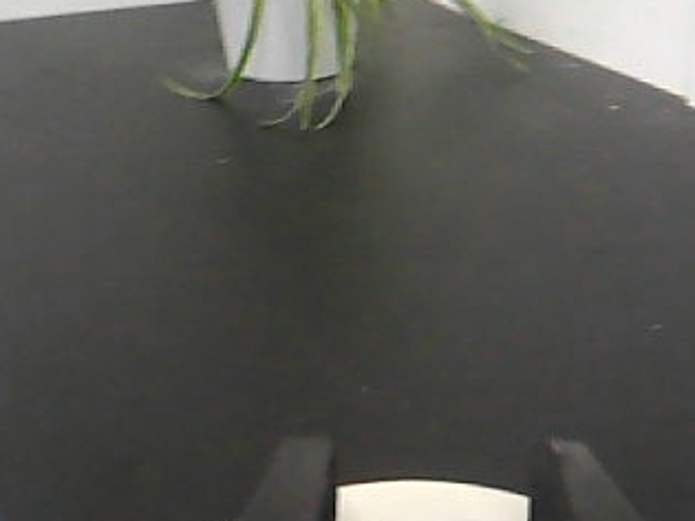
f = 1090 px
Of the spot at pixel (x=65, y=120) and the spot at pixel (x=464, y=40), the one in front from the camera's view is the spot at pixel (x=65, y=120).
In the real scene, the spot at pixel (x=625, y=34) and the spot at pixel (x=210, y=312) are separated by 67.5 centimetres, point to point.
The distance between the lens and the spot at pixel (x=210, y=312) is 73.0 centimetres.
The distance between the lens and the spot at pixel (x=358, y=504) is 14.9 centimetres.
